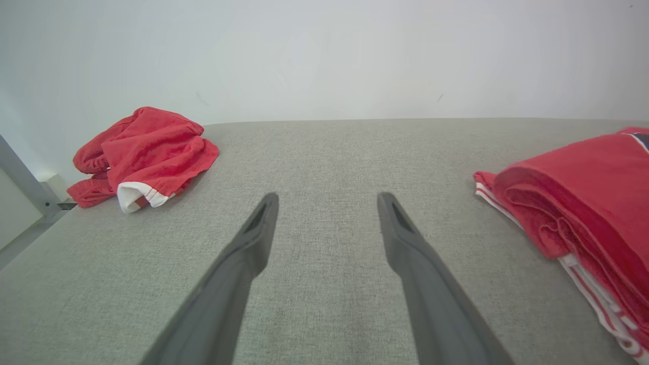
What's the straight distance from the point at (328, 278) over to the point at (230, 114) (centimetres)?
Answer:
55.8 centimetres
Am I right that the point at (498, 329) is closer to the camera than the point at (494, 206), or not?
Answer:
yes
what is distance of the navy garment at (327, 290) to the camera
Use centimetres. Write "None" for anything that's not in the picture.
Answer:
None
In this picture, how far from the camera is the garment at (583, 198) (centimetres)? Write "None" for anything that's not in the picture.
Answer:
16.9 centimetres
